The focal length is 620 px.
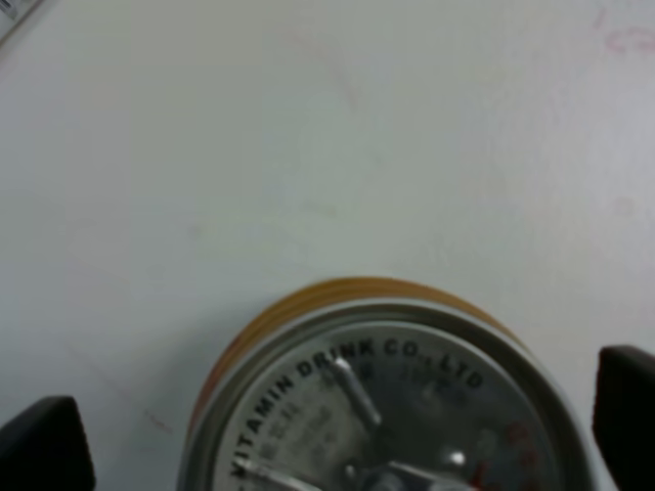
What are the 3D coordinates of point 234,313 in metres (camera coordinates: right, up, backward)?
(-0.027, -0.018, -0.170)

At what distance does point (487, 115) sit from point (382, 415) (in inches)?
4.42

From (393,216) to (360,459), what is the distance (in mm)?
94

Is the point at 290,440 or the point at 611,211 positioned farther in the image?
the point at 611,211

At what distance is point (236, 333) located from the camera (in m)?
0.169

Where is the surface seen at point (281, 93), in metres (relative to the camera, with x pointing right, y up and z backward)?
(-0.014, 0.043, -0.172)

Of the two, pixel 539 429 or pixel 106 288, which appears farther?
pixel 106 288

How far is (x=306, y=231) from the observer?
17.1cm

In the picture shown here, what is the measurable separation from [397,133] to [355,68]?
2.1cm

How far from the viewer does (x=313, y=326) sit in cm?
8.5

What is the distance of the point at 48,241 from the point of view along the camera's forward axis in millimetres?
170

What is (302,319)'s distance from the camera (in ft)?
0.276

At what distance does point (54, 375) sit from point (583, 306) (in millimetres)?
146

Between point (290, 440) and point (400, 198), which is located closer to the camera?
point (290, 440)

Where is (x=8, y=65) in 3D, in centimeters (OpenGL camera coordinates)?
(-8.9, 5.0, -17.2)

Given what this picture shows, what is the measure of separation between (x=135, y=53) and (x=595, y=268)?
14.0 centimetres

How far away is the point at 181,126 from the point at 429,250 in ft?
0.250

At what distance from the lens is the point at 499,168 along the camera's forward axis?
0.174 m

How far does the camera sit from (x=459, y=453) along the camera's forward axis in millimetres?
87

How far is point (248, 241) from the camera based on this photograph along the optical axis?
0.560 ft

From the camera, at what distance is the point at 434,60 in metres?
0.174
